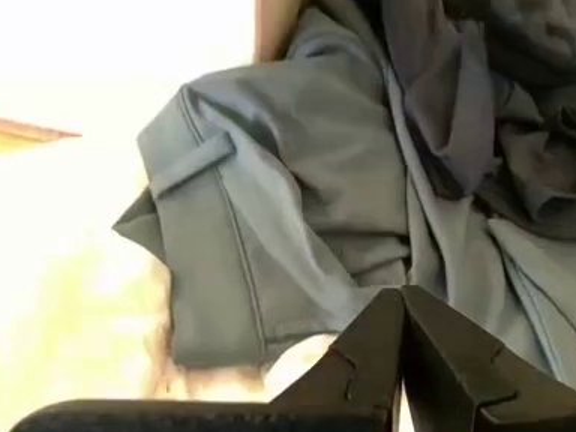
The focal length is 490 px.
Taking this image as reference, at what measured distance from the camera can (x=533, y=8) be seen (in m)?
0.33

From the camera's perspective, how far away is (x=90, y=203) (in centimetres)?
27.8

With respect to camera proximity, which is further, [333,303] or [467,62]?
[467,62]

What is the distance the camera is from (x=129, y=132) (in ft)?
1.07

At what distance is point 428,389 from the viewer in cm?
7.8

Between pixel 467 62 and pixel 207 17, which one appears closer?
pixel 207 17

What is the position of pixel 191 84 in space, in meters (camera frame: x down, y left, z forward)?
(-0.070, 0.050, 0.268)

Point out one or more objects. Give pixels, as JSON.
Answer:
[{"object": "grey fabric", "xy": [287, 219]}]

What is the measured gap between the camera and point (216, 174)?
0.26m

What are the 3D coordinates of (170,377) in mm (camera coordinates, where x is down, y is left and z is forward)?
(74, 53, 230)

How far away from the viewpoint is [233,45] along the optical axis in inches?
10.46

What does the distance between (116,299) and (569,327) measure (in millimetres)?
222

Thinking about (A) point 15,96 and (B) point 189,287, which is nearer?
(B) point 189,287

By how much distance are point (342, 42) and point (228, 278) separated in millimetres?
153

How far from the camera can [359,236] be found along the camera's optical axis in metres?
0.26

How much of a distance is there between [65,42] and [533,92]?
11.92 inches

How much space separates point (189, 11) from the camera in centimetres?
25.7

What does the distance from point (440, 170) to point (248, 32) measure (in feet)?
0.43
